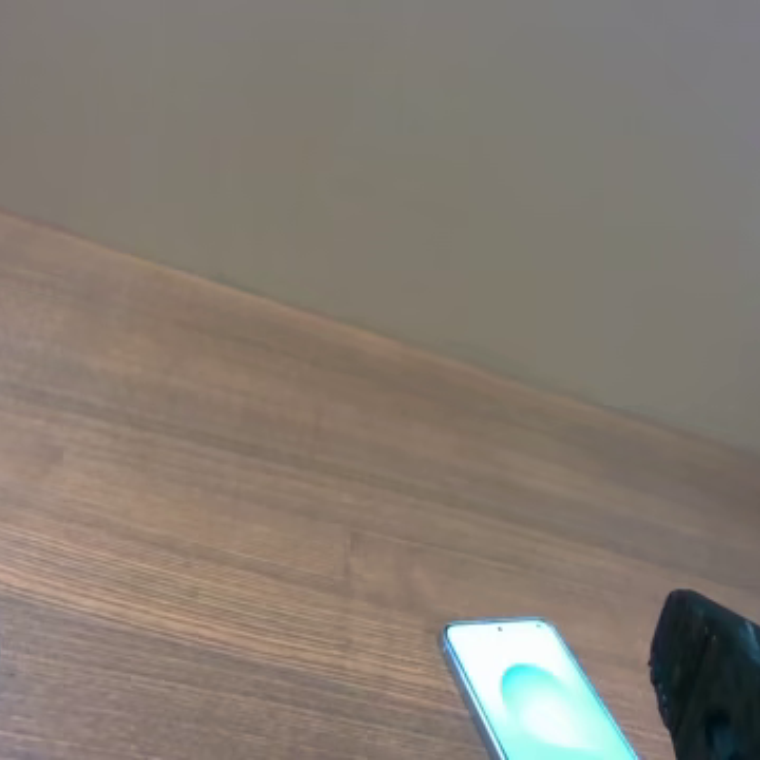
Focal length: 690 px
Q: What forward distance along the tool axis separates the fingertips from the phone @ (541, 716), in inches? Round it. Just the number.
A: 6
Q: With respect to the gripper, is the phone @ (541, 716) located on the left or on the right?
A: right
